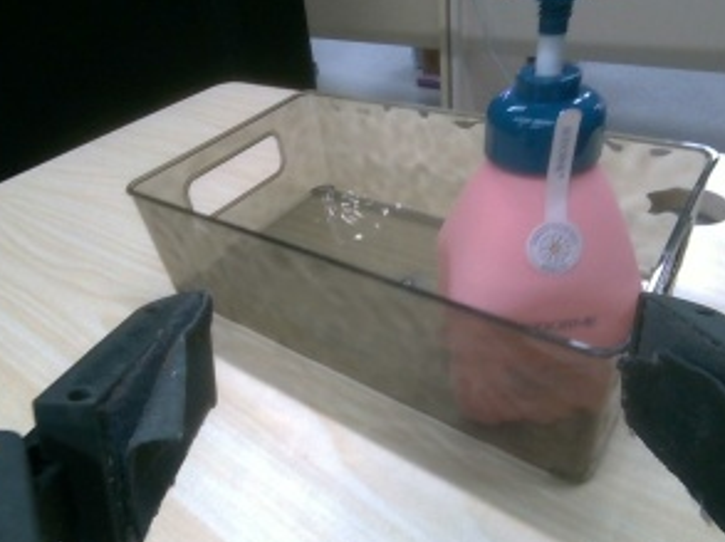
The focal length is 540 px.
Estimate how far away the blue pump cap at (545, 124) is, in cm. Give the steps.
Physical size ≈ 2.9 cm
Endpoints: (545, 77), (545, 174)
Size in pixels = 174 - 77 = 97 px
Depth = focal length * physical size / size in pixels = 540 * 2.9 / 97 = 16.1 cm
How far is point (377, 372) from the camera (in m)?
0.246
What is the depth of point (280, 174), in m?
0.382
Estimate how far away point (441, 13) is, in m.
1.551
